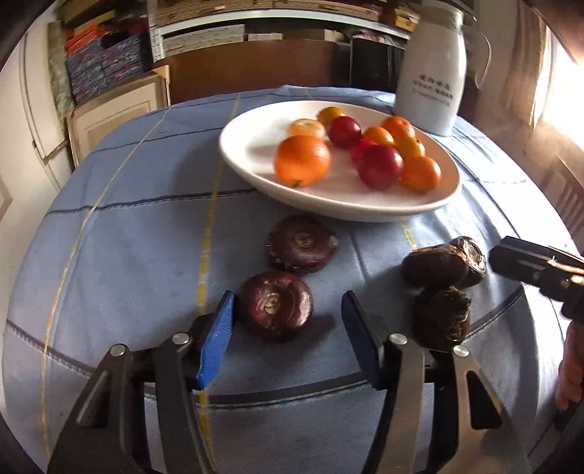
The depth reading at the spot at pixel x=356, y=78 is 84.6 cm.
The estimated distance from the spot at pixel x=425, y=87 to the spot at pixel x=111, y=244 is 51.3 cm.
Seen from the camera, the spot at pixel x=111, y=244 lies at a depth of 15.4 cm.
